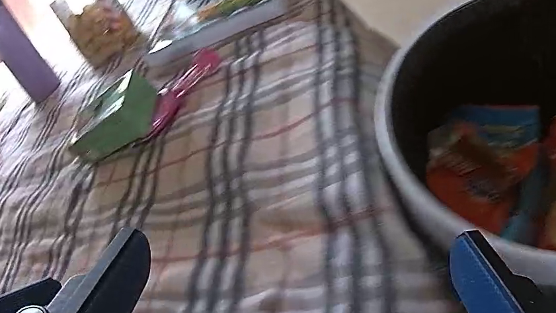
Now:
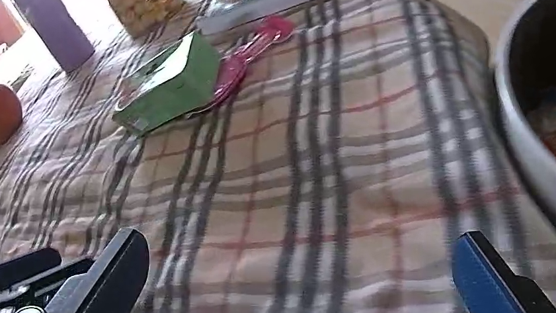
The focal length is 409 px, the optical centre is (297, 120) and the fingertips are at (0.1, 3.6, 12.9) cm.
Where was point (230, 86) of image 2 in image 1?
[165, 118]
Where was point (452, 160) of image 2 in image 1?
[332, 183]
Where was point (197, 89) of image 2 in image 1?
[135, 122]
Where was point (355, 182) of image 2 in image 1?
[256, 204]
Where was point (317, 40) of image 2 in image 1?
[240, 71]
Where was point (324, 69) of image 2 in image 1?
[241, 100]
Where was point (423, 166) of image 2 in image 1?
[309, 188]
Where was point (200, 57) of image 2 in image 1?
[137, 93]
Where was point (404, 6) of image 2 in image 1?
[319, 34]
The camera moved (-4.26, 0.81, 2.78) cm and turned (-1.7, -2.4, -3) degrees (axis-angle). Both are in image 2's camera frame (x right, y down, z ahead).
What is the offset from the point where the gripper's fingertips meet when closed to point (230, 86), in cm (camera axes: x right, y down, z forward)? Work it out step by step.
In image 1: (165, 118)
Lens distortion: too large to triangulate
Depth by eye ≈ 28.7 cm
Right of the camera = (x - centre x) × depth / focal length = (230 - 297) × 28.7 / 409 = -4.7 cm
Down from the camera = (y - centre y) × depth / focal length = (86 - 120) × 28.7 / 409 = -2.4 cm
Offset = (right, down, depth) - fingertips = (-4.7, -2.4, 28.7) - (0.1, 3.6, 12.9) = (-4.8, -6.0, 15.8) cm
Would closing now pinch that exact spot? no
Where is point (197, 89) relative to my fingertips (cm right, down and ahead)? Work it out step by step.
In image 1: (135, 122)
Lens distortion: too large to triangulate
Depth by eye ≈ 26.9 cm
Right of the camera = (x - centre x) × depth / focal length = (197 - 297) × 26.9 / 409 = -6.6 cm
Down from the camera = (y - centre y) × depth / focal length = (89 - 120) × 26.9 / 409 = -2.0 cm
Offset = (right, down, depth) - fingertips = (-6.6, -2.0, 26.9) - (0.1, 3.6, 12.9) = (-6.7, -5.6, 14.0) cm
Would closing now pinch that exact spot? no
